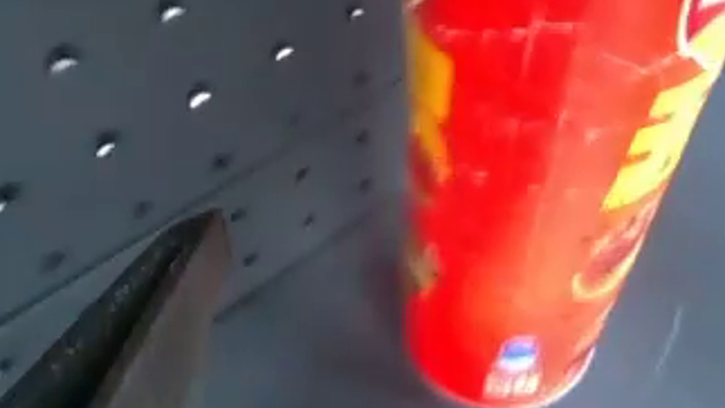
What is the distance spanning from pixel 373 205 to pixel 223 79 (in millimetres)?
95

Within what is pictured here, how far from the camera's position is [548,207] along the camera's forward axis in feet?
0.486

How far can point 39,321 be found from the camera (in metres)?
0.209

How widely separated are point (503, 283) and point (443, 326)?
3.4 centimetres

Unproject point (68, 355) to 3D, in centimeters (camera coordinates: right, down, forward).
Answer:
(-3.5, 1.9, 9.3)

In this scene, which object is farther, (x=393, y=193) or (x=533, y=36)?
(x=393, y=193)

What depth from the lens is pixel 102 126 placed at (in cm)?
18.8

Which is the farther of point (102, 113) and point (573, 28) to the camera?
point (102, 113)

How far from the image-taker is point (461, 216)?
16.1 centimetres

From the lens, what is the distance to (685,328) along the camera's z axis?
0.246m

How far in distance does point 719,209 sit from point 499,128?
186 millimetres

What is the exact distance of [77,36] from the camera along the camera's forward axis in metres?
0.172

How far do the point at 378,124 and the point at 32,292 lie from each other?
117 millimetres

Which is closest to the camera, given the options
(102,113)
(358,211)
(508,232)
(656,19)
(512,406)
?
(656,19)

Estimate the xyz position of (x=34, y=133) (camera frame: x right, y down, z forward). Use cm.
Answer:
(-7.2, -1.5, 17.8)

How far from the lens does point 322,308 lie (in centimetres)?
25.7

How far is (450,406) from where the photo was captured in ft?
0.763
